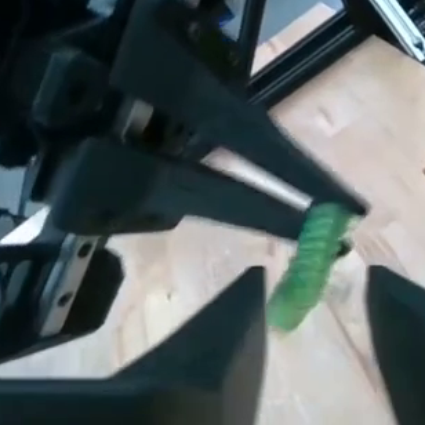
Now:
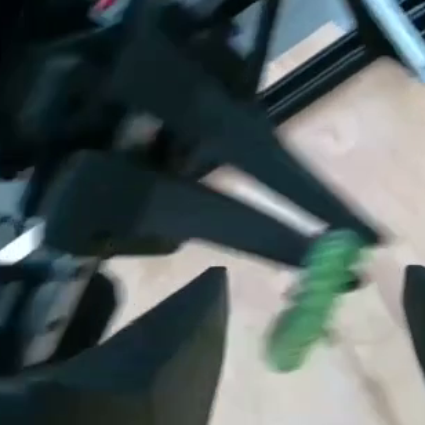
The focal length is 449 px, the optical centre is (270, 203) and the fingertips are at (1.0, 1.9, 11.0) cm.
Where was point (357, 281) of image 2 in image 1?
[344, 249]
